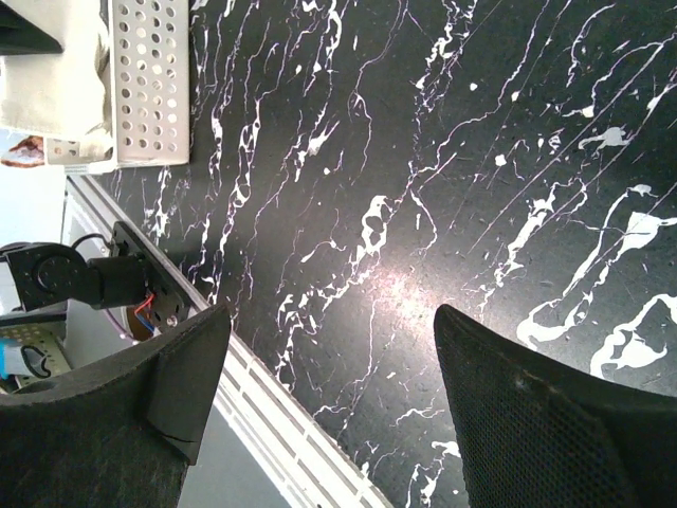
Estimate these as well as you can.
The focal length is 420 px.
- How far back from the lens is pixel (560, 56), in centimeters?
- 21.9 centimeters.
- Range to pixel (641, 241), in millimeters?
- 202 millimeters.
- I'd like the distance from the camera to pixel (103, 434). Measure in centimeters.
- 6.8 centimeters.
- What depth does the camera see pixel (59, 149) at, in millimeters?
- 482 millimeters.
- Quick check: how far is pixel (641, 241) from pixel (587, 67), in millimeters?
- 93 millimeters.
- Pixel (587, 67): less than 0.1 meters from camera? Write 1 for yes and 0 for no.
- 0
